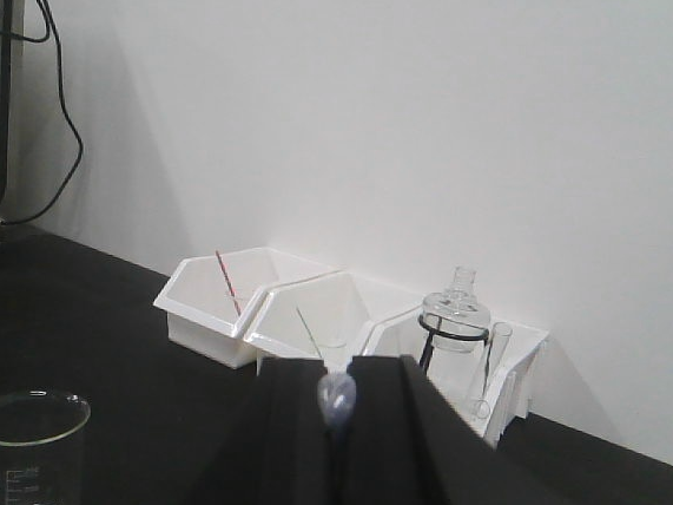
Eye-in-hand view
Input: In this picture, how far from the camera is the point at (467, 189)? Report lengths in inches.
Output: 31 inches
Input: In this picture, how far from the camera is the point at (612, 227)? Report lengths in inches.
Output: 28 inches
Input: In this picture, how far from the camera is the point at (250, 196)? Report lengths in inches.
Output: 39 inches
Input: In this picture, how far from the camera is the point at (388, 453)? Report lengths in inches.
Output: 4 inches
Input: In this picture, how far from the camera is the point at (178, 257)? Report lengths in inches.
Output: 43 inches
